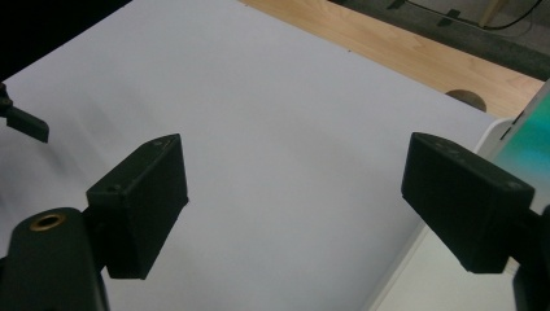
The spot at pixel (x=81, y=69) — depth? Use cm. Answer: 43.6 cm
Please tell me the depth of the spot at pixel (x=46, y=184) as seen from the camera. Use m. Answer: 0.335 m
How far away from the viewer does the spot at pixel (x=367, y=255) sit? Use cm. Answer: 24.8 cm
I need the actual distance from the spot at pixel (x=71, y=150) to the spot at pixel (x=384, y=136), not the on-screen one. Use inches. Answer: 15.0 in
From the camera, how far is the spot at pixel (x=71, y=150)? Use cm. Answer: 35.7 cm
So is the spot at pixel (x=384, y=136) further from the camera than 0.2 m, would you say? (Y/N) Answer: Y
